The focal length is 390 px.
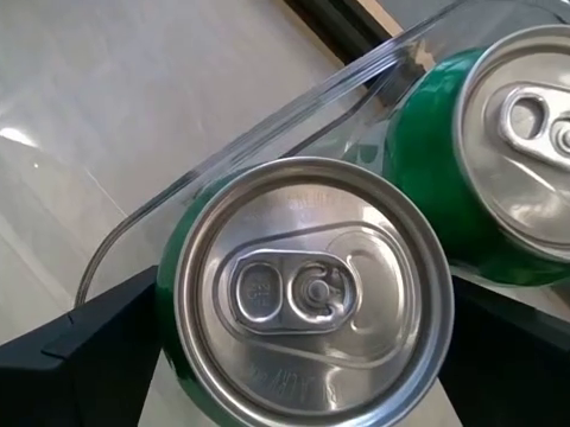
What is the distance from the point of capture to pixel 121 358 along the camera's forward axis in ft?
0.242

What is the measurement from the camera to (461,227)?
0.314 ft

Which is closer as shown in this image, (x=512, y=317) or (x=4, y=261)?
(x=512, y=317)

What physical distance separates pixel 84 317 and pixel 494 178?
93 millimetres

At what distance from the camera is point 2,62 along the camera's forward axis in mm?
203

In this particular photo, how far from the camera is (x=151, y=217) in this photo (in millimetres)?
206

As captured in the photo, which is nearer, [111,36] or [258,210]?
[258,210]

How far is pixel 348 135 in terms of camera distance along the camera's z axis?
234mm

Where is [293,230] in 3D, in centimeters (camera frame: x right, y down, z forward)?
(0.2, 0.4, 8.8)

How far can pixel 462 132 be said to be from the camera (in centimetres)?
8.9

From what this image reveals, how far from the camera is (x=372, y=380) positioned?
0.280ft

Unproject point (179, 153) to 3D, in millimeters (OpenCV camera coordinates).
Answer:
(-60, -34, 215)

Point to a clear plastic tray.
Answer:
(261, 141)

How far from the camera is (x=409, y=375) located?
0.085m

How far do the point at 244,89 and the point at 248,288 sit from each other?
169 millimetres

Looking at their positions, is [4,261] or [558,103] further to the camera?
[4,261]

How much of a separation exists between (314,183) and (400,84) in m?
0.177

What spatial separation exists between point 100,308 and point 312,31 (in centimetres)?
21.9
